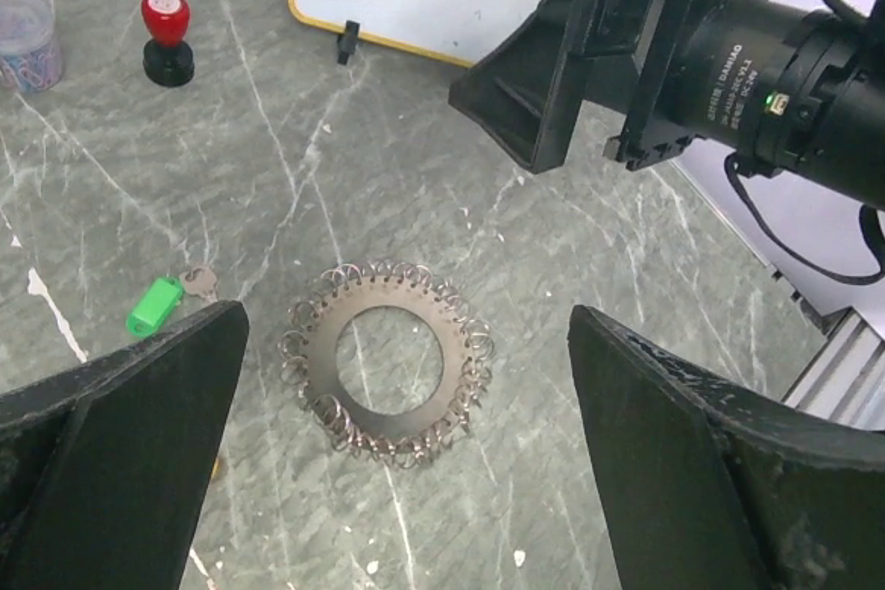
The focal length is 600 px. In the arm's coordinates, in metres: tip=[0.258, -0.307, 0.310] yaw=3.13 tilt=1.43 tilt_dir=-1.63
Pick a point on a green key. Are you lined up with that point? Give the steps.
Green key: at (154, 305)
Spot straight below the gripper: (289, 497)
Gap right in the image ~ -0.111 m
Gap up in the image ~ 0.119 m
Image right, in the arm's axes = (cos(yaw), sin(yaw)) = (cos(3.13), sin(3.13)) = (-1.000, 0.012)
Image up, in the arm's axes = (-sin(yaw), cos(yaw)) = (-0.012, -1.000)
Move = gap right * image right + gap up * image up = -0.111 * (-1.000, 0.012) + 0.119 * (-0.012, -1.000) = (0.110, -0.120) m
New position = tip + move = (0.258, -0.307) + (0.110, -0.120) = (0.368, -0.427) m
Length of the move = sqrt(0.110**2 + (-0.120)**2) = 0.163 m
Lined up (within 0.02 m)? 0.163 >= 0.02, so no
